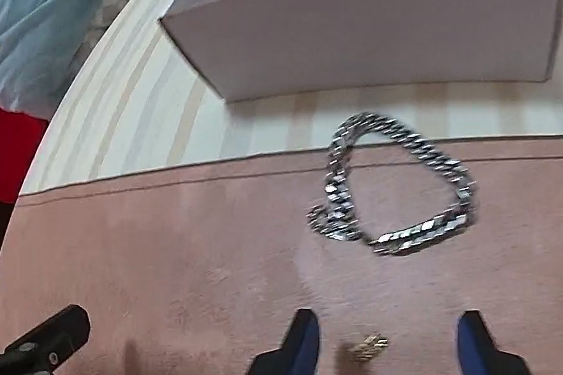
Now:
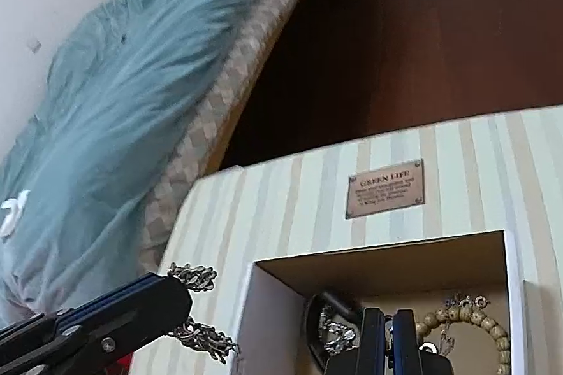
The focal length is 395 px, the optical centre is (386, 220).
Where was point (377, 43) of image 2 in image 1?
out of view
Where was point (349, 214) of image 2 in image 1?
out of view
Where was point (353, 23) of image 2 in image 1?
out of view
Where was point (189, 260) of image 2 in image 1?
[145, 7]
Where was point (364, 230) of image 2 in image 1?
out of view
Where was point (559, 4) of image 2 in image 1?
out of view
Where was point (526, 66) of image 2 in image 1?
out of view
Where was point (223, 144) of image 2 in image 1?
out of view
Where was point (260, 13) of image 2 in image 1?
out of view
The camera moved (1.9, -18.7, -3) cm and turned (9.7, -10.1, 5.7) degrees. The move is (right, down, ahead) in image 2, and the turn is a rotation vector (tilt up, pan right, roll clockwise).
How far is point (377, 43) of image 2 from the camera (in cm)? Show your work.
In image 1: out of view, so can't triangulate
Estimated depth ≈ 135.0 cm
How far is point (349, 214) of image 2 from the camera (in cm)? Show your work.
In image 1: out of view, so can't triangulate
Estimated depth ≈ 35.0 cm
